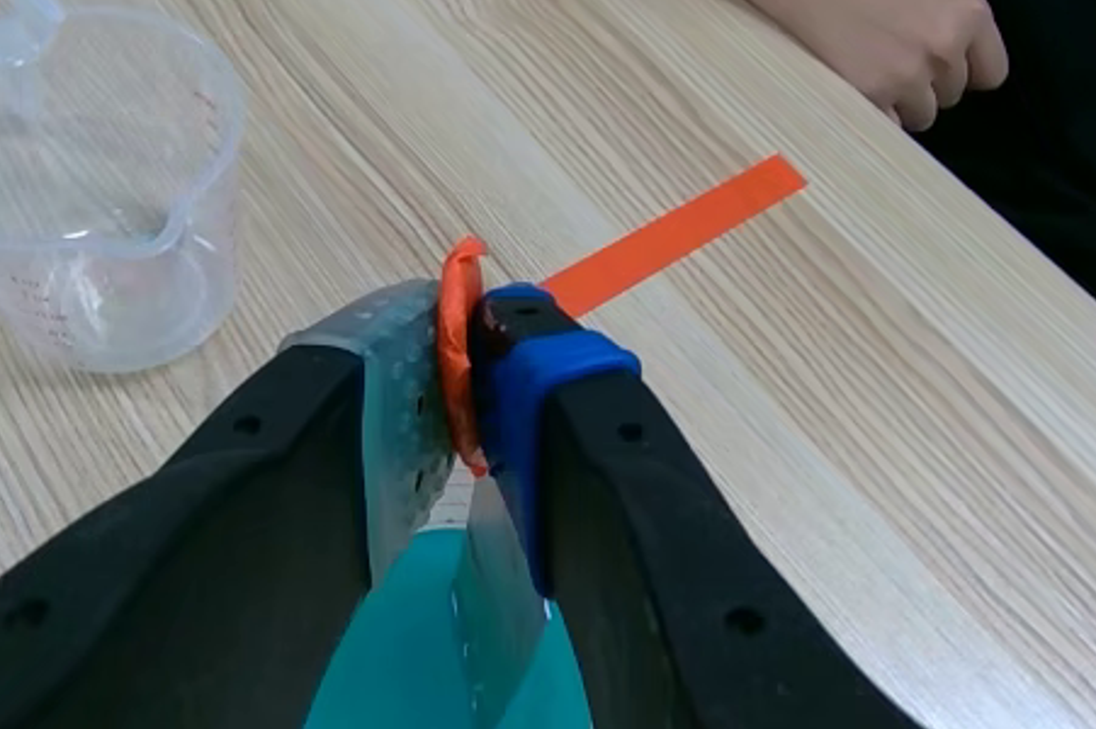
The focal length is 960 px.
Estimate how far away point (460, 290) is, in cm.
12.3
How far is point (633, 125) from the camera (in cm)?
41.4
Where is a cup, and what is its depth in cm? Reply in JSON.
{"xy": [86, 188], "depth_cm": 34.7}
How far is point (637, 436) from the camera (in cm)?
9.1
